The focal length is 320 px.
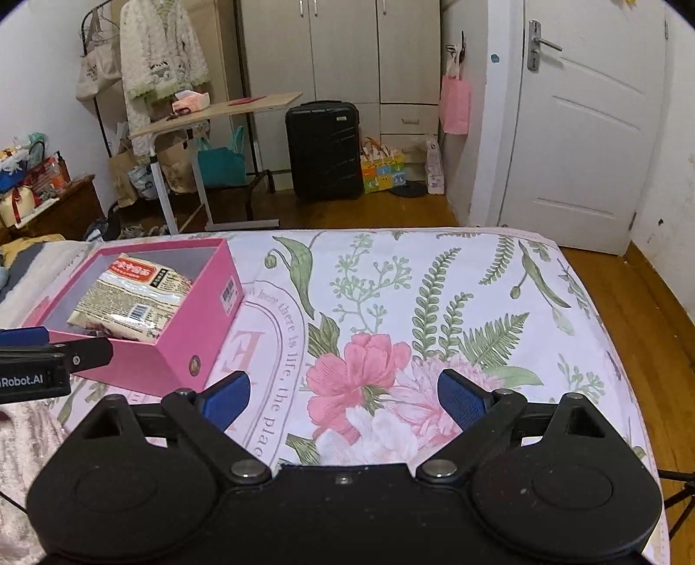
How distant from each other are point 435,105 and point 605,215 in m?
1.101

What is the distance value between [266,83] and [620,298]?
2.070 meters

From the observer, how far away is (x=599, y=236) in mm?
1246

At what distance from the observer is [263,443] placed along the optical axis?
0.314 meters

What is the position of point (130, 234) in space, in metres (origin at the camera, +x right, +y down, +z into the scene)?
(-1.174, -0.377, 1.483)

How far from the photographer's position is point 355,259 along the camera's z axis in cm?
54.7

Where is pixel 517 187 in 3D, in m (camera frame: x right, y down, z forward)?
(0.760, -0.500, 1.194)

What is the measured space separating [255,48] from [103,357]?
1782 millimetres

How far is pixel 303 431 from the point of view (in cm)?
32.3

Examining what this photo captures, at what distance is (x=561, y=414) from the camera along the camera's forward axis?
0.070m

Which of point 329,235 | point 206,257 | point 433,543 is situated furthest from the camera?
point 329,235

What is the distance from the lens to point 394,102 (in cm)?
153.8

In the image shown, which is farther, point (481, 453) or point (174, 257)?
point (174, 257)

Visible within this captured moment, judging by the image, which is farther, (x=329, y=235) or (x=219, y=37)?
(x=219, y=37)

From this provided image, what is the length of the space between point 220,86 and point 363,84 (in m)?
0.819

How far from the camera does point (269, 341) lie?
0.427 meters

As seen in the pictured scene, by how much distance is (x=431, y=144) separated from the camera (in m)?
1.579

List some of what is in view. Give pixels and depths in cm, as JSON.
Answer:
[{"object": "bed", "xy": [478, 305], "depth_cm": 44.1}]
